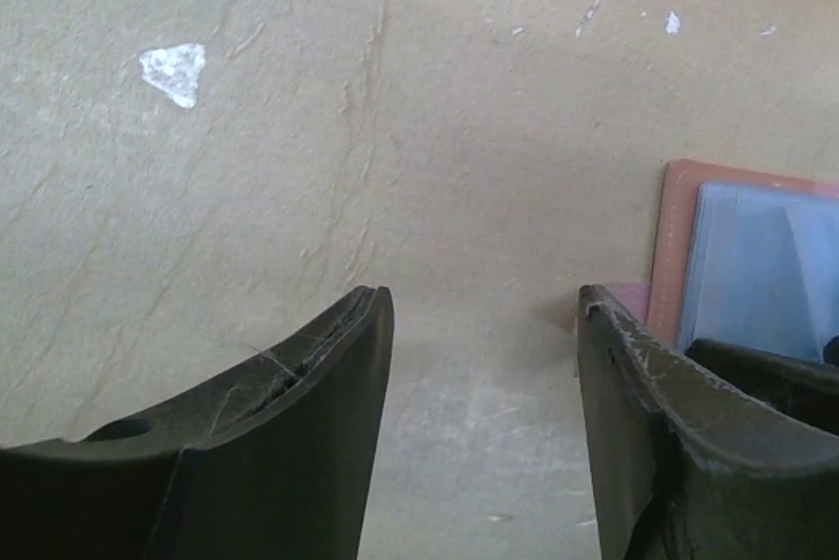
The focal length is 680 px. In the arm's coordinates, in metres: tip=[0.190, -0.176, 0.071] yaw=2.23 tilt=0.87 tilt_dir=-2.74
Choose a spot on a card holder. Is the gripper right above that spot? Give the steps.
Card holder: at (835, 260)
Spot straight below the gripper: (433, 270)
Gap right in the image ≈ 0.144 m
Gap up in the image ≈ 0.000 m
Image right, in the arm's axes = (cos(yaw), sin(yaw)) = (cos(2.23), sin(2.23)) = (-0.612, 0.790)
Image up, in the arm's axes = (-sin(yaw), cos(yaw)) = (-0.790, -0.612)
Move = gap right × image right + gap up × image up = 0.144 × (-0.612, 0.790) + 0.000 × (-0.790, -0.612) = (-0.088, 0.114) m
Target = tip + move = (0.190, -0.176) + (-0.088, 0.114) = (0.102, -0.062) m
Distance to move = √((-0.088)² + 0.114²) = 0.144 m
Lined up (within 0.02 m)? 0.144 ≥ 0.02, so no
